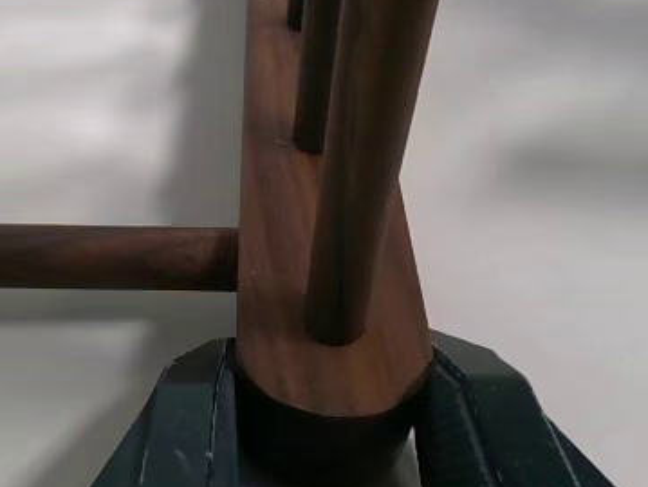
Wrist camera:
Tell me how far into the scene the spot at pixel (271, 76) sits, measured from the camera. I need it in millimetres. Approx. 125 millimetres
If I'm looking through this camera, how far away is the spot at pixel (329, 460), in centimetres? Approx. 8.5 centimetres
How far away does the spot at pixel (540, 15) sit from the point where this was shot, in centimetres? Approx. 19.8 centimetres
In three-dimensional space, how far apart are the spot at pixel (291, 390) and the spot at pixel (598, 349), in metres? Approx. 0.060 metres
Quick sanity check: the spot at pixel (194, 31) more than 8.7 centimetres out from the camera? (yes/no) Yes
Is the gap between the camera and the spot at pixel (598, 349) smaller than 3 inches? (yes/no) No
